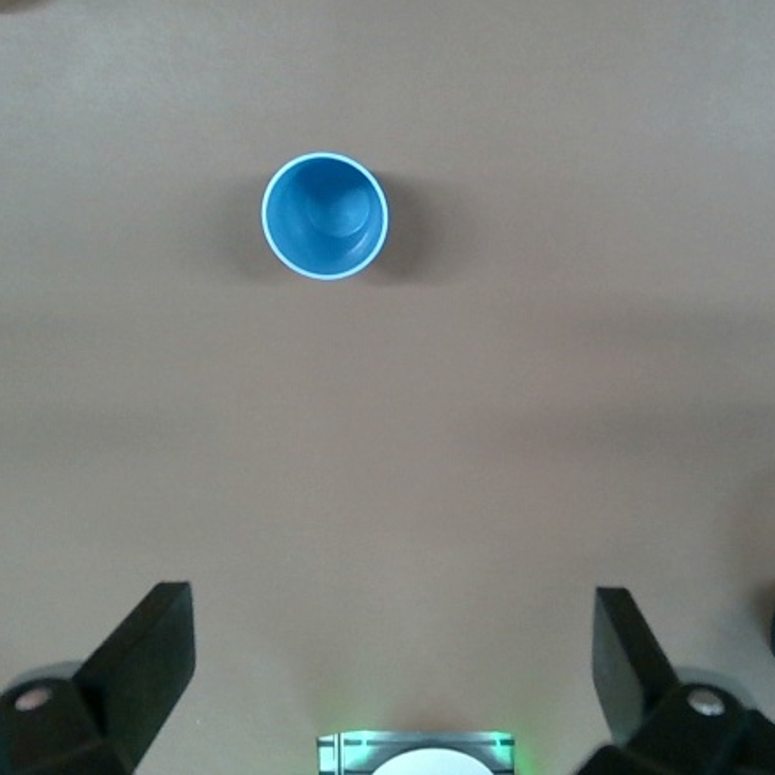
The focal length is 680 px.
- Which side of the fingers is the blue cup at (x=324, y=215) on, and how far over? I need it in centimeters. Return JSON. Use signs: + is right.
- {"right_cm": -7.8}
- If I'm looking through this camera, how far away is the blue cup at (x=324, y=215)? I need it in centimeters. Return JSON.
- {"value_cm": 52.7}
- From what the wrist cam shows, up or down to be dead-on the blue cup at (x=324, y=215)? Return JSON.
- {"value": "up"}
